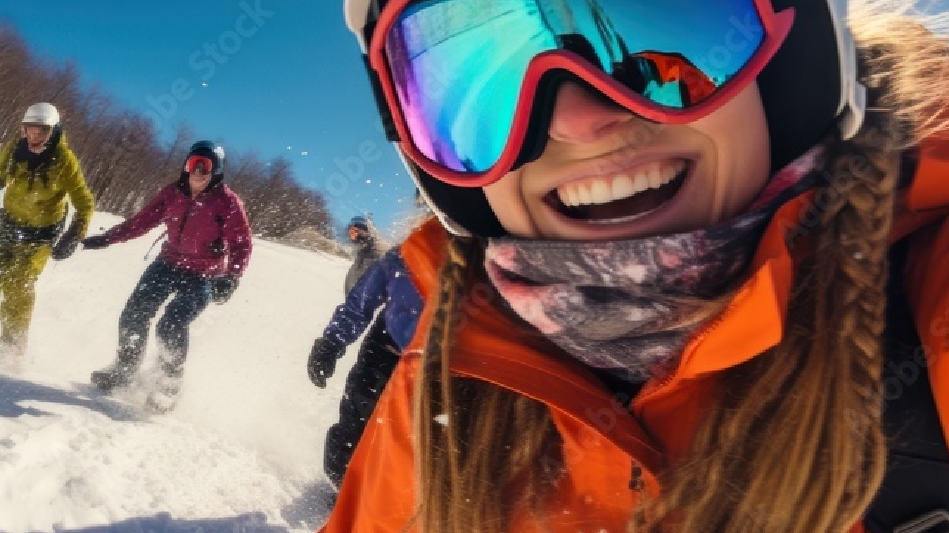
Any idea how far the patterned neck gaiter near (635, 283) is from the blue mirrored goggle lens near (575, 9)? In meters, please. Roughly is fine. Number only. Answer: 0.14
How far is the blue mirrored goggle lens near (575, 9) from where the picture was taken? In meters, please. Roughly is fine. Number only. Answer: 0.39
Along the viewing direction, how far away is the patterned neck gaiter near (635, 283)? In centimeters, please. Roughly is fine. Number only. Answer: 33
